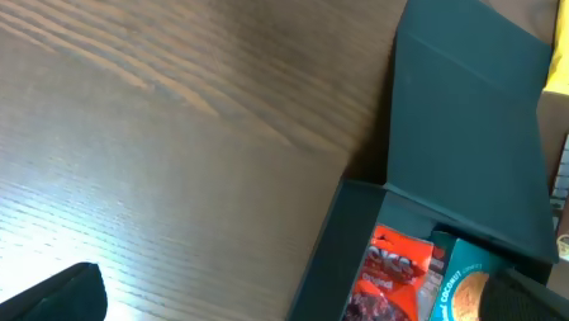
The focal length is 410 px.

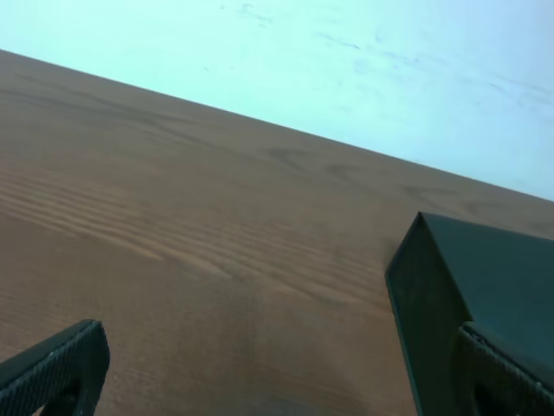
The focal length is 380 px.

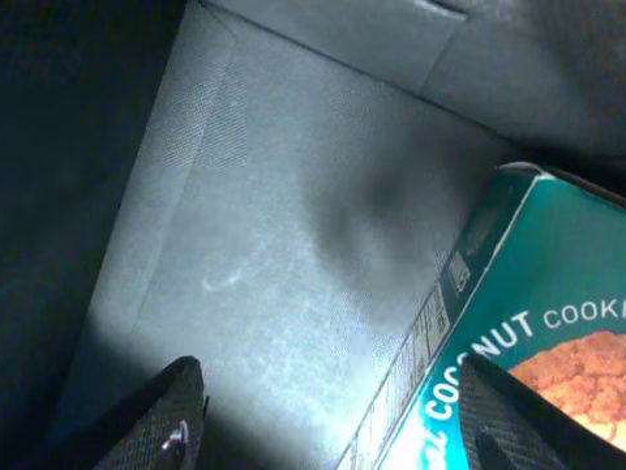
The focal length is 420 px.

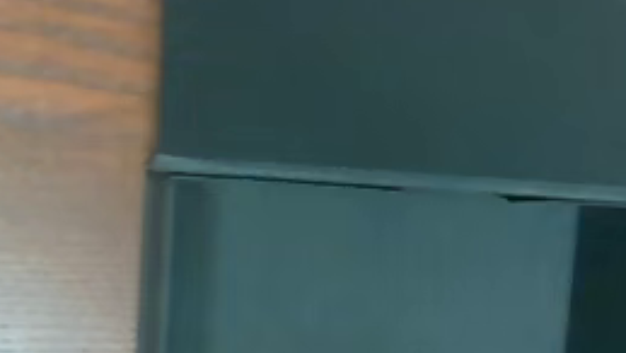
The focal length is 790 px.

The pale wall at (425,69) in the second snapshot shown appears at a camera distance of 57.0cm.
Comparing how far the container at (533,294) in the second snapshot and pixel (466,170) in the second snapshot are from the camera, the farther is pixel (466,170) in the second snapshot.
